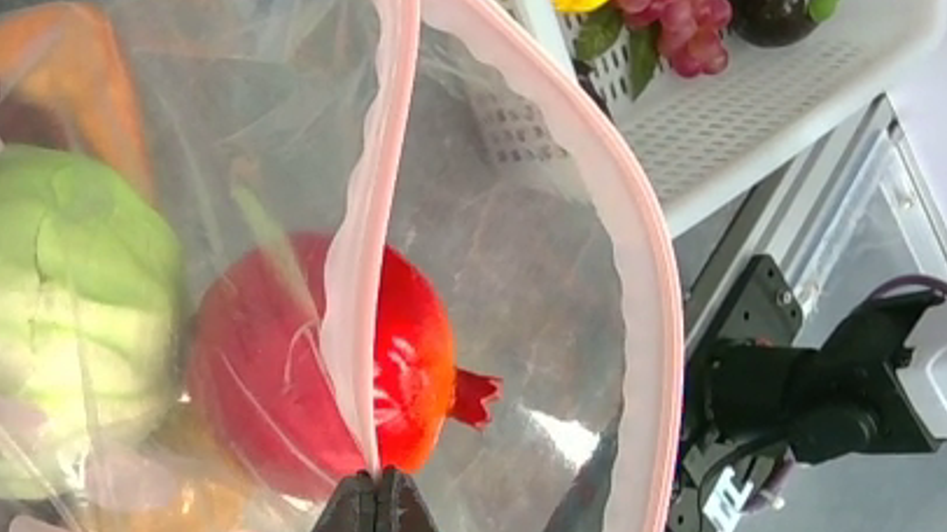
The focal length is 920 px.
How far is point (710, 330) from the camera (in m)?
0.596
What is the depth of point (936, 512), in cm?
80.8
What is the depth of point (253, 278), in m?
0.256
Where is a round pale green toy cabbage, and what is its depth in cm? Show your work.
Location: (29, 281)
Edge pixels: (31, 148), (31, 498)
Span in pixels = 498 - 148 = 350 px
True span ≈ 9.7 cm
Distance from the camera = focal length * true span / span in pixels = 920 * 9.7 / 350 = 25.5 cm
